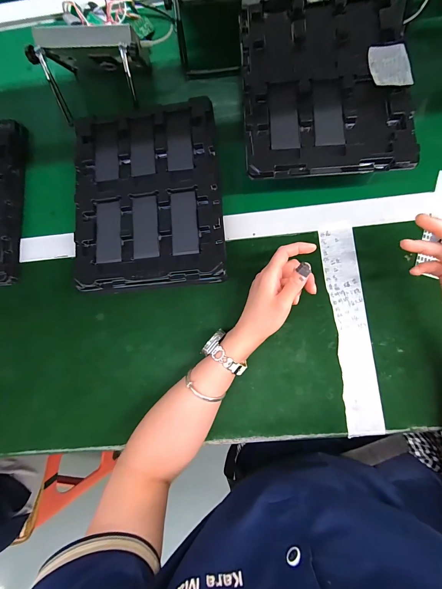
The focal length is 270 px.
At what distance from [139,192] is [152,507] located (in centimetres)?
40.3

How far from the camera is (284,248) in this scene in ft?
1.140

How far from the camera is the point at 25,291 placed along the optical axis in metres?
0.433

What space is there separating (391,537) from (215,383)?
0.684 ft

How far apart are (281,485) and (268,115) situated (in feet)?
1.475

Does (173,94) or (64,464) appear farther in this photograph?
(64,464)

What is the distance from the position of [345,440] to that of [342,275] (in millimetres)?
237

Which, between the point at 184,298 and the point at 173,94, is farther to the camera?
the point at 173,94

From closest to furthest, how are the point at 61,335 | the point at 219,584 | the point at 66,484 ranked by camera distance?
the point at 219,584 → the point at 61,335 → the point at 66,484

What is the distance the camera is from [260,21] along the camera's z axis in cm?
38.1

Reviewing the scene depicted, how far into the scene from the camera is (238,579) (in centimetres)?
20.3

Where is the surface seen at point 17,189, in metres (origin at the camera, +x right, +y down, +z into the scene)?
(-0.340, -0.176, 0.447)

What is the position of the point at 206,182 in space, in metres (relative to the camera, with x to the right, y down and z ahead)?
(-0.021, -0.162, 0.388)

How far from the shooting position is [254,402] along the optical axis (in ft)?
1.281

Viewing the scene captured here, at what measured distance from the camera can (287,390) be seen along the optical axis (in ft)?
1.272

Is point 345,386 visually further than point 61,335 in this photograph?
No

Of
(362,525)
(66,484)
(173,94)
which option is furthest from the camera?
(66,484)

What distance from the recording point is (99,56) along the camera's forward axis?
16.45 inches

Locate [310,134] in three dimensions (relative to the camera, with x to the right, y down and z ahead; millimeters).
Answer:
(120, -213, 356)

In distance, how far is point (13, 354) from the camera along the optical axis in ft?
1.411

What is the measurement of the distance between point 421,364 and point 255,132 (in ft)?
1.303

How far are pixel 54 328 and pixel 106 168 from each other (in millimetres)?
264

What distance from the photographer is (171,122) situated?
409 millimetres
